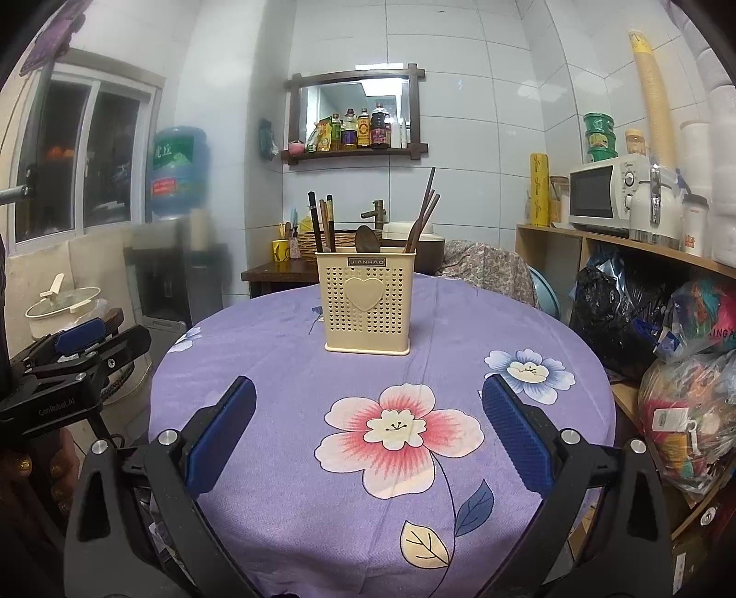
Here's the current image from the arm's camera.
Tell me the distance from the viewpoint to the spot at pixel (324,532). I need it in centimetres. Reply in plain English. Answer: The camera is 15.0cm from the spot at pixel (324,532).
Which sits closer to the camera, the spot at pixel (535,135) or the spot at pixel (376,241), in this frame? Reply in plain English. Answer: Looks like the spot at pixel (376,241).
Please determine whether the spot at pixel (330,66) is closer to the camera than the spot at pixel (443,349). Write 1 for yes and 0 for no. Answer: 0
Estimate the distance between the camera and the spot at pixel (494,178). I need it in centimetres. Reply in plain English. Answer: It's roughly 129.7cm from the lens.
